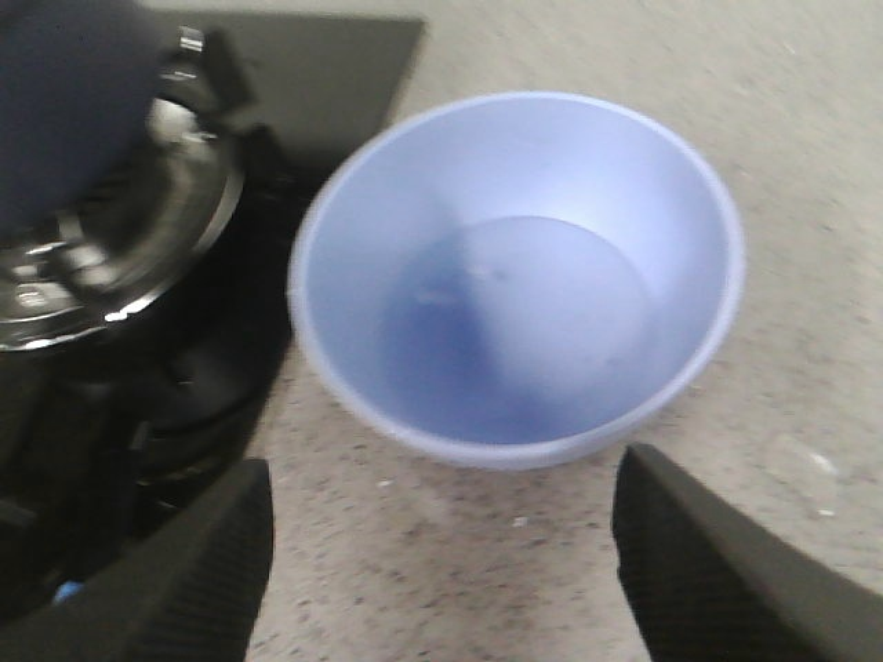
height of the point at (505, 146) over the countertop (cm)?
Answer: It's 5.7 centimetres up.
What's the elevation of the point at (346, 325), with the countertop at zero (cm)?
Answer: Its height is 3.9 centimetres.
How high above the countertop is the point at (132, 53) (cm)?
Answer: Its height is 9.4 centimetres.
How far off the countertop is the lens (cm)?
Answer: The camera is at 25.6 centimetres.
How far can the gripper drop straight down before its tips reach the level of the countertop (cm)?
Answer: I'd estimate 14.0 centimetres.
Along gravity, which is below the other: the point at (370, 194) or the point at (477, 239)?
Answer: It's the point at (477, 239).
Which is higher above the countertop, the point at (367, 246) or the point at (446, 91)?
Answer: The point at (367, 246) is higher.
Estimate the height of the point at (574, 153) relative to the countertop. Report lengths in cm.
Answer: It's 5.8 centimetres up.
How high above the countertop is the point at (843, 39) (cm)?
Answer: Its height is 0.0 centimetres.
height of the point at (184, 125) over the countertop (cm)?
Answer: Its height is 1.7 centimetres.
